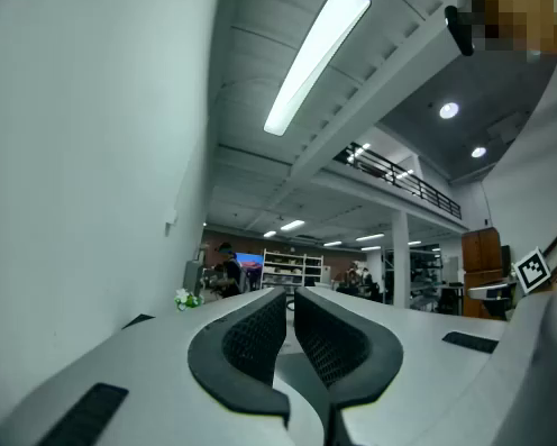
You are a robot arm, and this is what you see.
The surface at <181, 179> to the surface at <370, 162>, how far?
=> Best guess: 386 cm.
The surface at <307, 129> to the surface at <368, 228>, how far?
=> Best guess: 417 cm.
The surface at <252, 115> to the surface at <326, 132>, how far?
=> Best guess: 81 cm.
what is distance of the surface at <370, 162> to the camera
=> Roughly 347 cm.
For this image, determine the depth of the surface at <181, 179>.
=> I'd estimate 101 cm.
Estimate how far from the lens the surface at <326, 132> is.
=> 157 cm.
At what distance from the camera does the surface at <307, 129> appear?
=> 170 cm.
